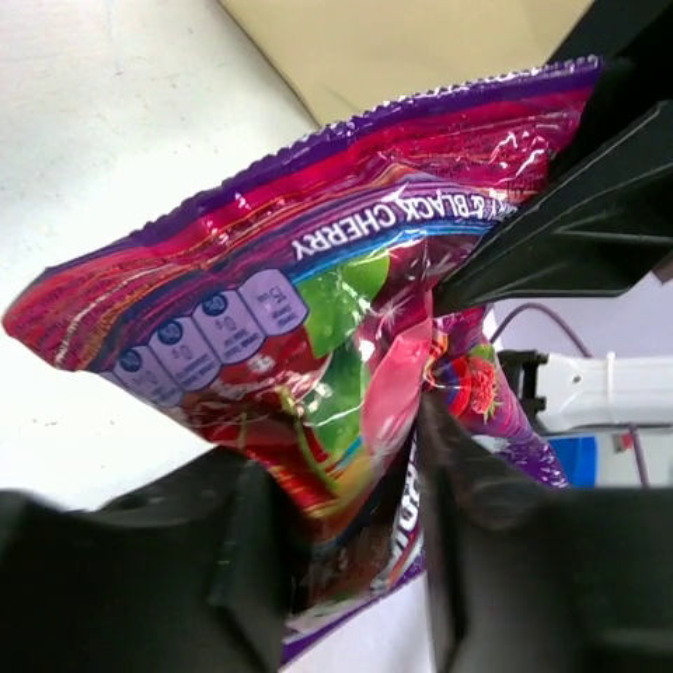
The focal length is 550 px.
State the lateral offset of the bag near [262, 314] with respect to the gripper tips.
left 0.6 inches
